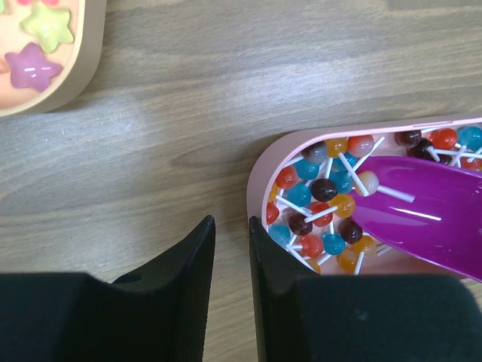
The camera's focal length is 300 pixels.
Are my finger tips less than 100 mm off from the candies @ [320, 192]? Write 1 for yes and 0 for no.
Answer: 1
